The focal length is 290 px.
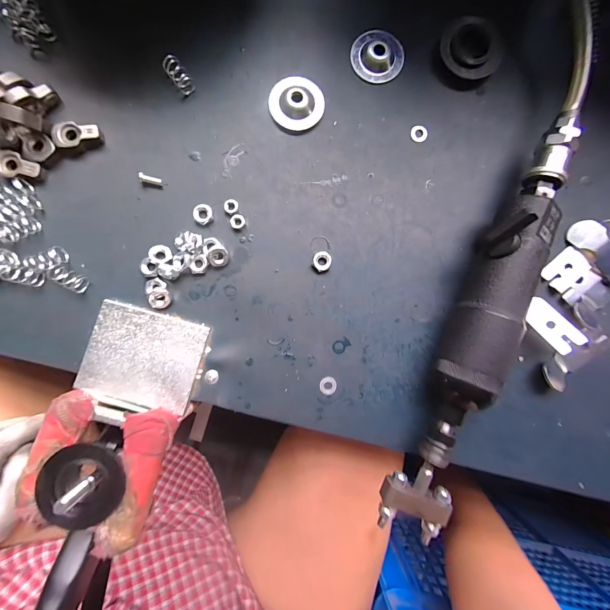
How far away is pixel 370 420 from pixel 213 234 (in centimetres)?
17.5

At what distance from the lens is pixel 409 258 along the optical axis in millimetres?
212

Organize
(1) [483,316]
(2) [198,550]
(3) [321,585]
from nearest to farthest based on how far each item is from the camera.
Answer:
(1) [483,316] → (3) [321,585] → (2) [198,550]

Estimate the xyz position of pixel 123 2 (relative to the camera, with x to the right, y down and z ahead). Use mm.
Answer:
(-121, -202, 193)

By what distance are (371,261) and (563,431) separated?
0.621 feet

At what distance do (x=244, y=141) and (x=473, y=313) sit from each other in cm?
19.6

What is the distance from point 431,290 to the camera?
210mm

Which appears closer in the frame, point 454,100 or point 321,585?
point 454,100

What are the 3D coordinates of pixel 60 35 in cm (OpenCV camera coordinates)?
(-17.1, -18.9, 20.2)

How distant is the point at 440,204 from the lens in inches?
8.41

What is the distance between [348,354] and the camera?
0.680ft

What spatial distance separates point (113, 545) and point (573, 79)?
1.342 ft

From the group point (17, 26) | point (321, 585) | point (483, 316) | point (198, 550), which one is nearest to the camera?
point (483, 316)

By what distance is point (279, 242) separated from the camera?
0.21 meters

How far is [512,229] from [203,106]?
22.4 centimetres

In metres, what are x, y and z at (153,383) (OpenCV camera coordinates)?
(-0.103, 0.053, 0.195)

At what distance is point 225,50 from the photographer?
21.0cm

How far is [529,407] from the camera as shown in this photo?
0.697 feet

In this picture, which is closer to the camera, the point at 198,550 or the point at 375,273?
the point at 375,273

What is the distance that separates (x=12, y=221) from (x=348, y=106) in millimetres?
246

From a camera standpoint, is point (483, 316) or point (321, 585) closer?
point (483, 316)

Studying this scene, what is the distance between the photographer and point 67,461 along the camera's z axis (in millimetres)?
168

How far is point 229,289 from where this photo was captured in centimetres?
20.5
